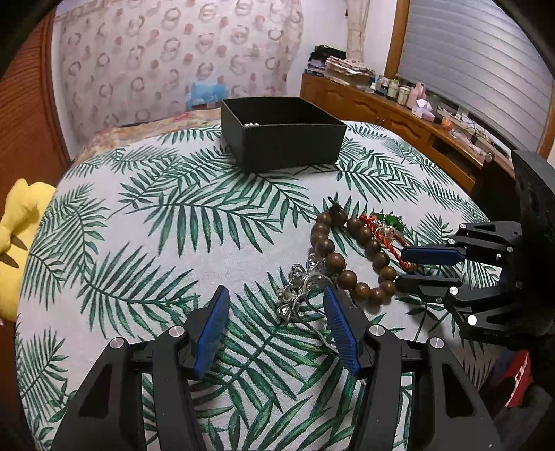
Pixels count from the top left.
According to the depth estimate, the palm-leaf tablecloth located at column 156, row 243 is 0.155 m from the camera.
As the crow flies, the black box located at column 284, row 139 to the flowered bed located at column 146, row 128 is 1.246 m.
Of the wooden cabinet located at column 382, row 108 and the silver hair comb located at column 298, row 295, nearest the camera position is the silver hair comb.
